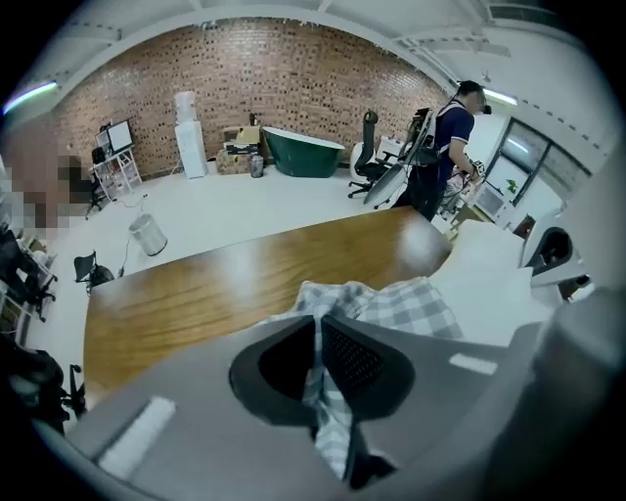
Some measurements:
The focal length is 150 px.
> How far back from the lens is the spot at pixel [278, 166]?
It's about 223.1 cm away.
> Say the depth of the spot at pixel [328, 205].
The spot at pixel [328, 205] sits about 184.2 cm away.
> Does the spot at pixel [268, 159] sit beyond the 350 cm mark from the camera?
no
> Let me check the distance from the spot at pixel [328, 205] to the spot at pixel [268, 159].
About 151.6 cm, straight-line.
